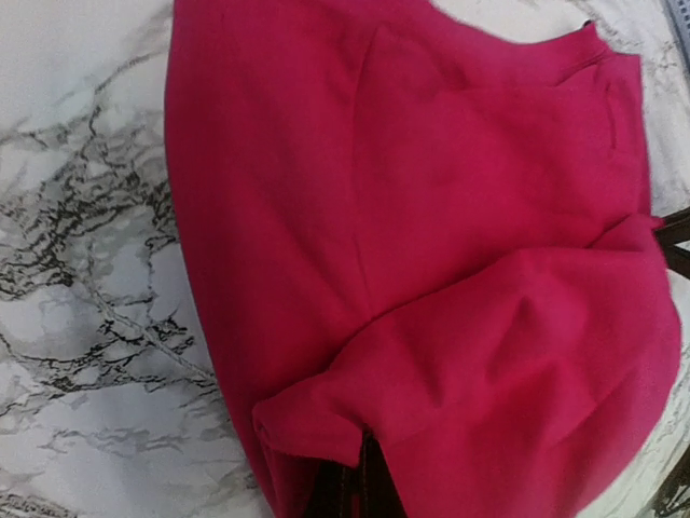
how far is it point <658, 141> to point <443, 326>
Report lengths in centimeters. Roughly is fine.

26 centimetres.

What's the camera depth reading for point <443, 326> (centimeters)? Roughly is fine.

11 centimetres.

Is point <326, 196> further away from the camera than point <506, 390>?

No.

